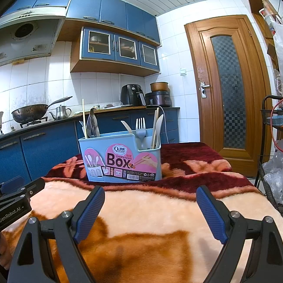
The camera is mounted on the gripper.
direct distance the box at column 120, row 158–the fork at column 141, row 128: 3.6 inches
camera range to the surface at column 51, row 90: 40.2 inches
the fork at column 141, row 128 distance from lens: 12.7 inches
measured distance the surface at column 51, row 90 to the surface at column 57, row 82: 4.4 inches
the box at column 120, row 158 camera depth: 11.0 inches
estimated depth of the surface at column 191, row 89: 56.3 inches
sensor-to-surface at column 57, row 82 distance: 41.6 inches
